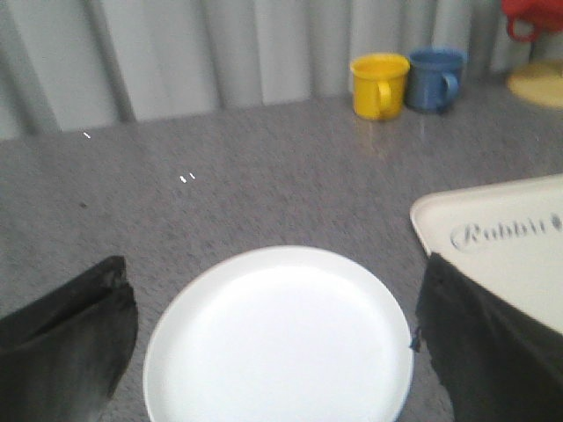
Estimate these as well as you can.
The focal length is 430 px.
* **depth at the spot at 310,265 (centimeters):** 37.2
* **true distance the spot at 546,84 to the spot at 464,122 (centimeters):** 14.0
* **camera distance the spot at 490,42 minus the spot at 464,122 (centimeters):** 10.0
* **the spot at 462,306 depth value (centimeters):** 8.6
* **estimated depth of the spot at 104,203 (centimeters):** 49.5
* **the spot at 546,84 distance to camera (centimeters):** 58.2
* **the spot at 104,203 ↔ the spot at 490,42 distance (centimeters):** 58.5
